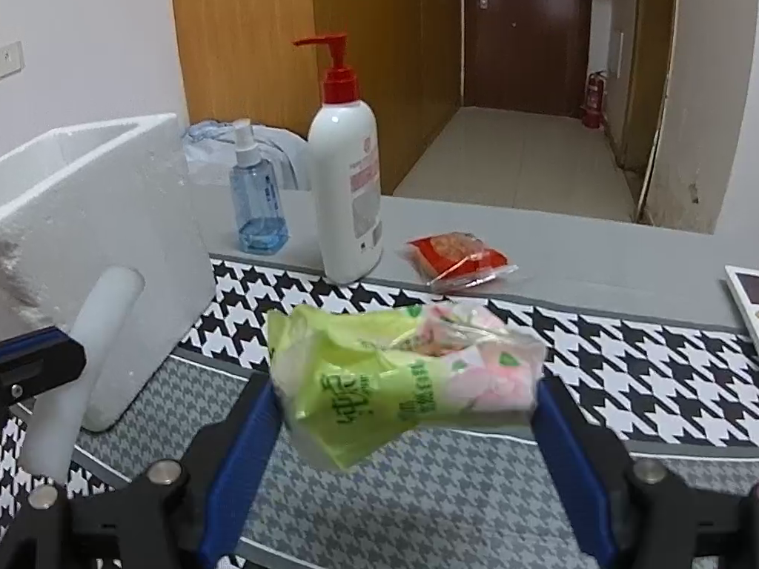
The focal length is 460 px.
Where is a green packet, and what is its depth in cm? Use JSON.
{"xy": [357, 381], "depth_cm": 10.2}
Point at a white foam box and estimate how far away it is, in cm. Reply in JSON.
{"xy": [19, 241], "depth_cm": 17.1}
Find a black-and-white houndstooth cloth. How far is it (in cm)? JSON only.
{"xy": [645, 378], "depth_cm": 27.6}
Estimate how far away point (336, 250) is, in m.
0.361
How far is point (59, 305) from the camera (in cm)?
20.2
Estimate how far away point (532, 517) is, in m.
0.203
